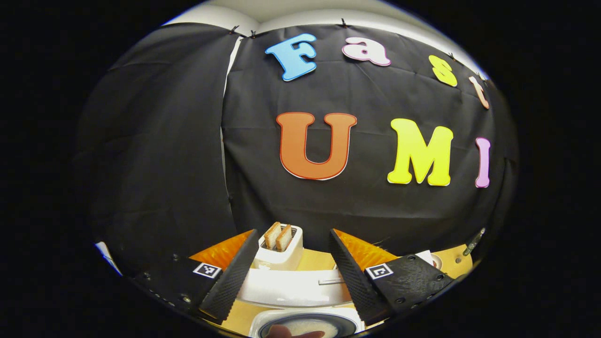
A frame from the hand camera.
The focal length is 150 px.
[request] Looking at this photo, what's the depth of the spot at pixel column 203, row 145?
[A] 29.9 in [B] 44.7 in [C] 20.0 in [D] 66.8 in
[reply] [C] 20.0 in
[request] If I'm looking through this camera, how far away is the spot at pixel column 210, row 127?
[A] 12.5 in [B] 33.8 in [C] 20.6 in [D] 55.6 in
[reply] [C] 20.6 in
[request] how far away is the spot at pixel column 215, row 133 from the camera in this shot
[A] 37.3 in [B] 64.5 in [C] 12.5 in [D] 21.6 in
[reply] [D] 21.6 in
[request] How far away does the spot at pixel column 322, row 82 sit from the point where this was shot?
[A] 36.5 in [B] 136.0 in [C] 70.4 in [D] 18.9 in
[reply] [D] 18.9 in
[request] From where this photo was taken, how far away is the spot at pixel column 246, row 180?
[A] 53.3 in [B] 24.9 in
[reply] [B] 24.9 in
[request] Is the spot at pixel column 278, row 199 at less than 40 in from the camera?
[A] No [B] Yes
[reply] [B] Yes
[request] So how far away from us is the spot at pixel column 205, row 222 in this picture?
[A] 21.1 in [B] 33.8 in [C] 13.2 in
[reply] [A] 21.1 in
